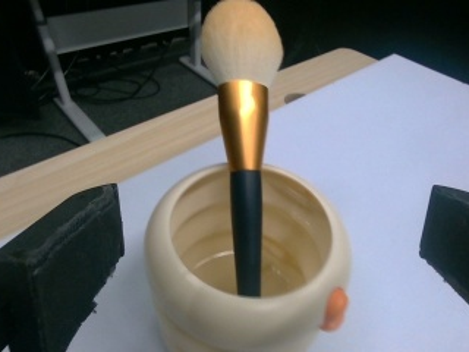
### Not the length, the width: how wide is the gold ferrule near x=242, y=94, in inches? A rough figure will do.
I'd estimate 1 in.

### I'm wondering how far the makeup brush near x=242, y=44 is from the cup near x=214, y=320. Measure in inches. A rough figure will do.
Just about 5 in.

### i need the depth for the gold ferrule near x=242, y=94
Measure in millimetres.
Somewhere near 166 mm.

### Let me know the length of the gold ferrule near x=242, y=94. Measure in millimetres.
It comes to about 46 mm.

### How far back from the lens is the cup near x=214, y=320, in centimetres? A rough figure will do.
Approximately 13 cm.

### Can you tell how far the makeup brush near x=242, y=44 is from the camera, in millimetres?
About 170 mm from the camera.

